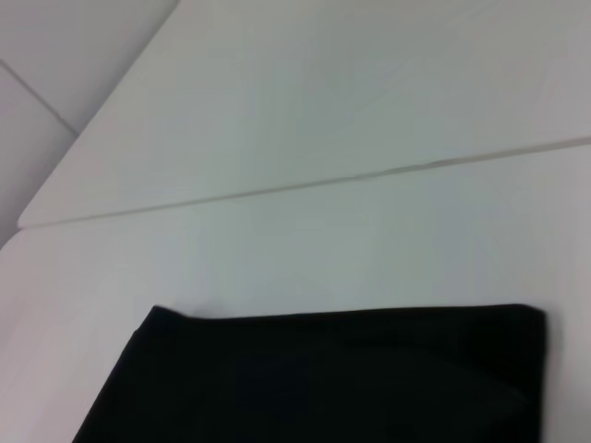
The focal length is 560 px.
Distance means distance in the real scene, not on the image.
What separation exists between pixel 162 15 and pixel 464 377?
890 millimetres

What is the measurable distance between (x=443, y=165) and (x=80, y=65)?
0.684m

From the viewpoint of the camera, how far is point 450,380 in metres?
0.255

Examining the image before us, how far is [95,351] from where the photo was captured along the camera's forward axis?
0.445 metres

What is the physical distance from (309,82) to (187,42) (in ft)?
1.189

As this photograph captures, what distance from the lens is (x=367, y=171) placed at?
15.72 inches

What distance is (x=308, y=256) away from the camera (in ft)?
1.235

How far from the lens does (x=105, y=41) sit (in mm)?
888

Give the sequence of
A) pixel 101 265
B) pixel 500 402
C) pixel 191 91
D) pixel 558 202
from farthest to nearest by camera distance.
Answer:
1. pixel 191 91
2. pixel 101 265
3. pixel 558 202
4. pixel 500 402

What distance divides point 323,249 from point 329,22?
0.324 m

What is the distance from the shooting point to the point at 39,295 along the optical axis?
1.851 feet

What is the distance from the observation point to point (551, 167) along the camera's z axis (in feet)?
1.022

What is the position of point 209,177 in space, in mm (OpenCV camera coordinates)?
(-86, -43, 524)

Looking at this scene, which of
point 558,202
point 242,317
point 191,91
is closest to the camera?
point 558,202

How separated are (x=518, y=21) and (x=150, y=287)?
0.350 meters

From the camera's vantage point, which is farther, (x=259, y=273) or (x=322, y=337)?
(x=259, y=273)

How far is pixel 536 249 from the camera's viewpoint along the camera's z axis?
0.284m

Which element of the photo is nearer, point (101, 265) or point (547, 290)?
point (547, 290)

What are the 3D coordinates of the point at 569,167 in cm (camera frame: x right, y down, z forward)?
(14.5, -3.0, 30.5)

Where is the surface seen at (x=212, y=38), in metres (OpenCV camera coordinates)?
(-0.121, -0.255, 0.774)

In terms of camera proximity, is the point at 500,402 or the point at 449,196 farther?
the point at 449,196

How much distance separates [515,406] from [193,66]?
2.069ft

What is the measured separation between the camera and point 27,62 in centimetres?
79.4
